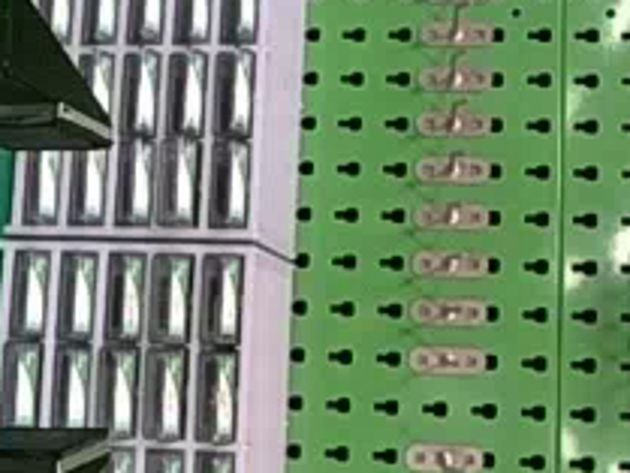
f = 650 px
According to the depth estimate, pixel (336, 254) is 69.6 cm from the camera.
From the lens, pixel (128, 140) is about 58.8 cm away.
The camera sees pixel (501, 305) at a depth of 65.6 cm.
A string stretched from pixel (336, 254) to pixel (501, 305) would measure 18.2 cm.
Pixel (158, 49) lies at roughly 59.7 cm from the camera.
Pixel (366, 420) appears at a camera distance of 66.3 cm.
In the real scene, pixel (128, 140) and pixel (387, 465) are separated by 39.8 cm, point to point.
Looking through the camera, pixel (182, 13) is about 59.9 cm away.
